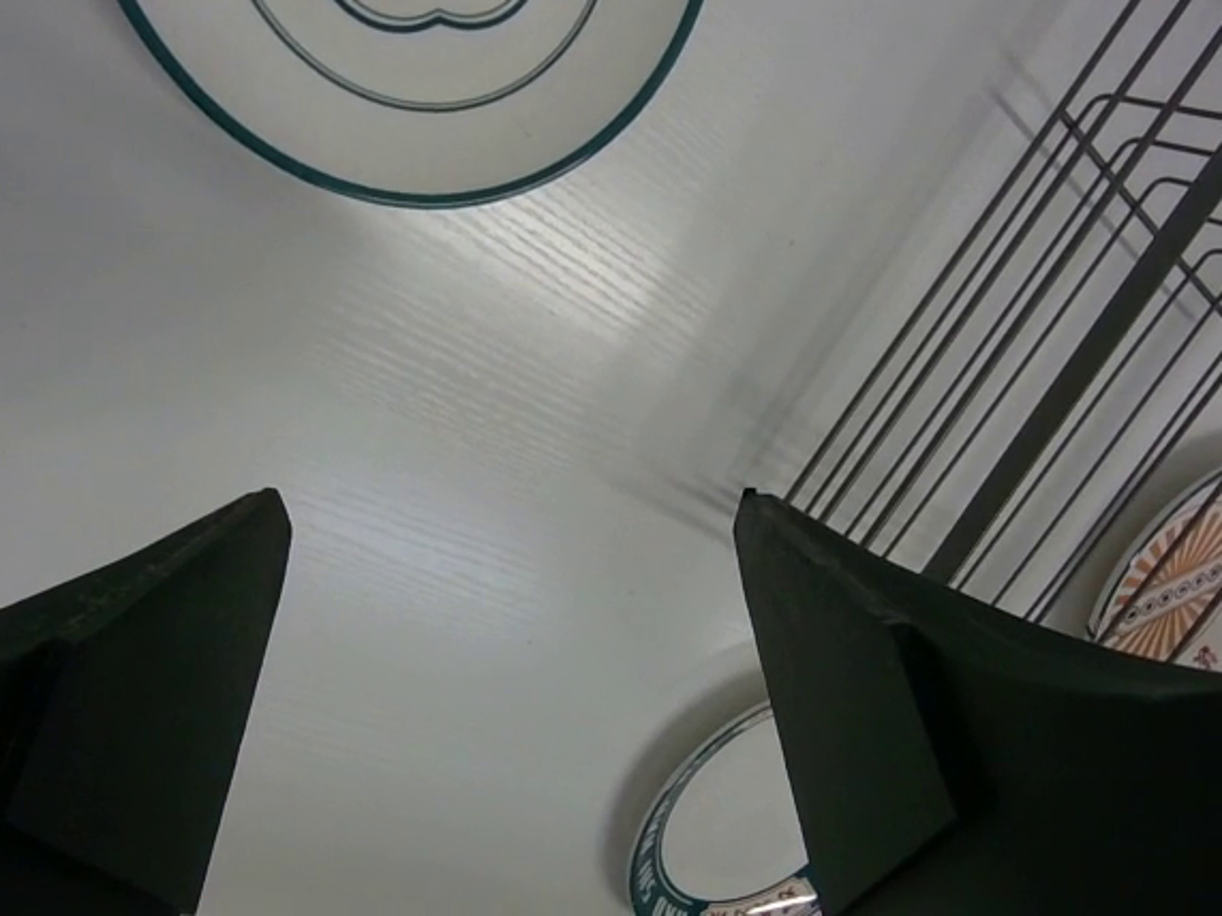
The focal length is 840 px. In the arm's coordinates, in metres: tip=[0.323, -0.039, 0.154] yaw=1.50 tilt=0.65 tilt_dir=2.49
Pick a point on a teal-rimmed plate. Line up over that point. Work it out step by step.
Teal-rimmed plate: pixel (411, 48)
Going straight down, the gripper lands at: (354, 322)
Offset right in the picture ≈ 0.022 m
Offset up in the picture ≈ 0.084 m
Picture right, in the arm's axes = (cos(yaw), sin(yaw)) = (cos(1.50), sin(1.50)) = (0.071, 0.997)
Picture up, in the arm's axes = (-sin(yaw), cos(yaw)) = (-0.997, 0.071)
Move = offset right × picture right + offset up × picture up = 0.022 × (0.071, 0.997) + 0.084 × (-0.997, 0.071) = (-0.082, 0.028) m
Target = tip + move = (0.323, -0.039) + (-0.082, 0.028) = (0.241, -0.011) m
Length of the move = √((-0.082)² + 0.028²) = 0.087 m
Lined up to begin with (within 0.02 m)? 0.087 ≥ 0.02, so no
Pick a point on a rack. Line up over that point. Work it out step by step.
Rack: pixel (1101, 407)
Going straight down, the gripper lands at: (354, 322)
Offset right in the picture ≈ 0.367 m
Offset up in the picture ≈ -0.080 m
Picture right, in the arm's axes = (cos(yaw), sin(yaw)) = (cos(1.50), sin(1.50)) = (0.071, 0.997)
Picture up, in the arm's axes = (-sin(yaw), cos(yaw)) = (-0.997, 0.071)
Move = offset right × picture right + offset up × picture up = 0.367 × (0.071, 0.997) + (-0.080) × (-0.997, 0.071) = (0.106, 0.360) m
Target = tip + move = (0.323, -0.039) + (0.106, 0.360) = (0.429, 0.321) m
Length of the move = √(0.106² + 0.360²) = 0.375 m
Lined up to begin with (within 0.02 m)? 0.375 ≥ 0.02, so no
